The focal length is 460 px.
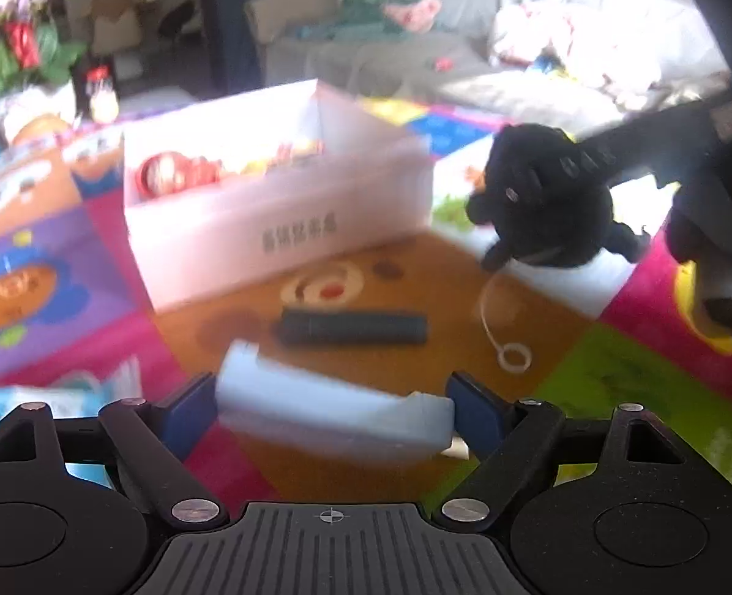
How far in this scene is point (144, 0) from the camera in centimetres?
302.4

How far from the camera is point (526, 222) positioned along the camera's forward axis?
197mm

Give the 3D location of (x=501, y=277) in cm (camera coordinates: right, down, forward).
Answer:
(8.6, -1.2, 28.3)

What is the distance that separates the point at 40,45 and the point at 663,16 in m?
1.747

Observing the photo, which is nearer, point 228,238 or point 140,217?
point 140,217

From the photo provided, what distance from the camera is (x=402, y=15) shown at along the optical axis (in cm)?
149.6

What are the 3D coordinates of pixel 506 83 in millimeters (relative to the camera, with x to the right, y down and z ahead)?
(337, -490, 951)

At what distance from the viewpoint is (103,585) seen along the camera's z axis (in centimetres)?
4.1

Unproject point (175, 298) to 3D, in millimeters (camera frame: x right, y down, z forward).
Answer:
(-116, 1, 263)

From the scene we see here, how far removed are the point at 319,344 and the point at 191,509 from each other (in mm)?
180

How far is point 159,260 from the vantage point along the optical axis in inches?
9.63

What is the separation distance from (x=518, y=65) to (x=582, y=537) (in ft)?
4.229

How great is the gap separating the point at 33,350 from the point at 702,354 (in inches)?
16.22

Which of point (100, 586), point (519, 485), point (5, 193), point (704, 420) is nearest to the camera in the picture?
point (100, 586)

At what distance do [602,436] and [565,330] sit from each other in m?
0.166

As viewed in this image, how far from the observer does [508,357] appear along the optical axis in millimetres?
230

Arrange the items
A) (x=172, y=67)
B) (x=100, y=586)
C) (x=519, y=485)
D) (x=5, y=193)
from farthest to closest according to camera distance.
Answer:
(x=172, y=67)
(x=5, y=193)
(x=519, y=485)
(x=100, y=586)

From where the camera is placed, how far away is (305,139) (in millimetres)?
422

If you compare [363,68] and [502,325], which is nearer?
[502,325]

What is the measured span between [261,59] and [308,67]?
20.97 inches

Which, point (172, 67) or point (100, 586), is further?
point (172, 67)

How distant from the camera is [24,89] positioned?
86.2 cm

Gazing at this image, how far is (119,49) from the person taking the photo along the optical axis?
2997mm
